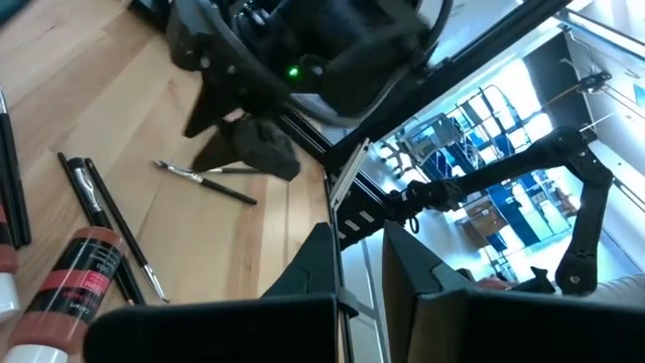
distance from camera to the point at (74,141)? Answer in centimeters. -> 28 cm
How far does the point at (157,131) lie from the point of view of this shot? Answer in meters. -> 0.36 m
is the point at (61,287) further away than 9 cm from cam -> yes
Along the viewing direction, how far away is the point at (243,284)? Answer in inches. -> 13 in
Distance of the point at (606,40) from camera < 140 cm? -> no
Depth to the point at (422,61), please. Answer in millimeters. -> 208 mm
